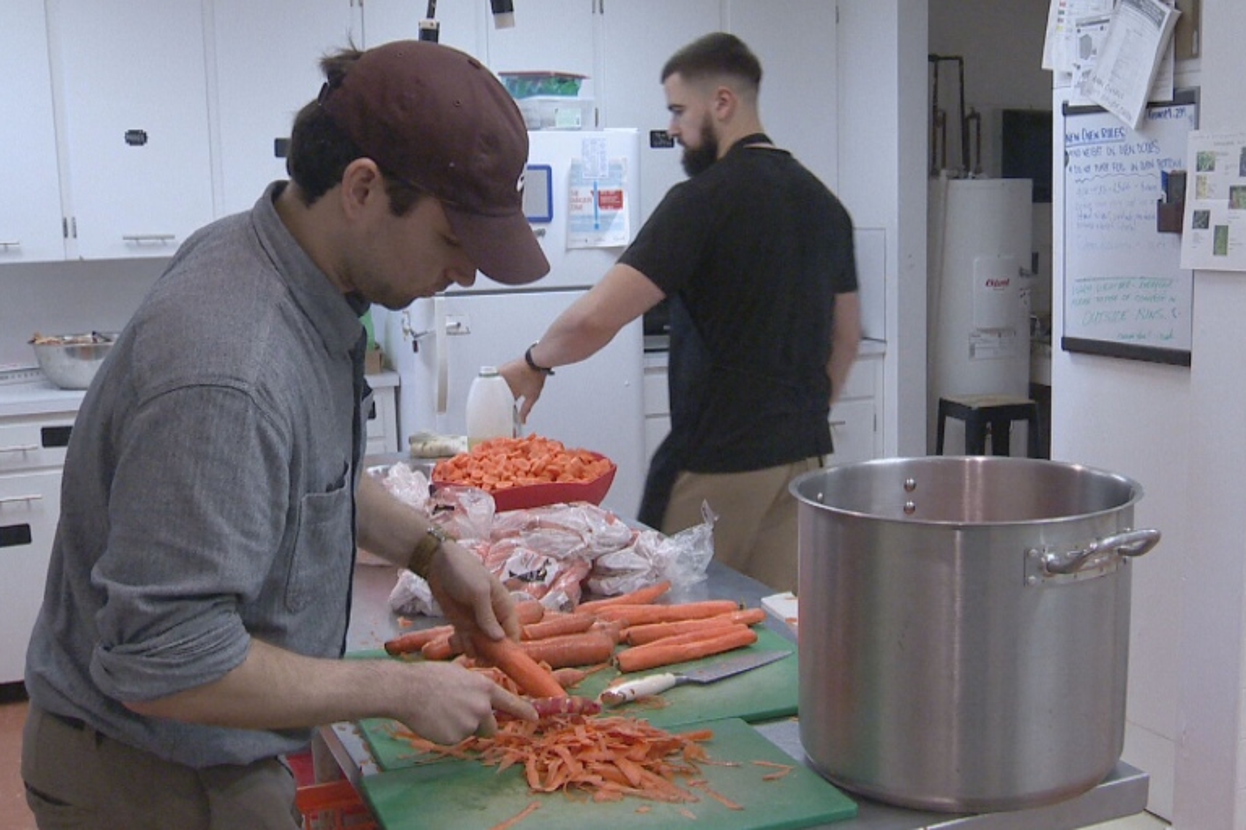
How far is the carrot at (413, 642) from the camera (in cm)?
184.4
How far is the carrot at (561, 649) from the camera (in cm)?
173.7
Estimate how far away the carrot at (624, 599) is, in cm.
202.5
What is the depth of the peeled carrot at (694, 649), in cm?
175.0
